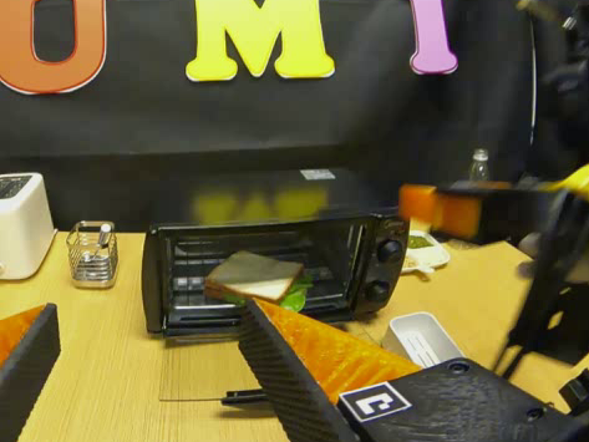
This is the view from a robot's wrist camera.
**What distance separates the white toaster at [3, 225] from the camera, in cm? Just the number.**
46.5

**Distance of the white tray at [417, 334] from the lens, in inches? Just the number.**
19.8

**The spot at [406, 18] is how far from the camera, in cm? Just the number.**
78.7

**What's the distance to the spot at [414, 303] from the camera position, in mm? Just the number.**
584

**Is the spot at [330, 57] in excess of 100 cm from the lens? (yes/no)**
No

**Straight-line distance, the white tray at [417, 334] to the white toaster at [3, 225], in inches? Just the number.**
23.9

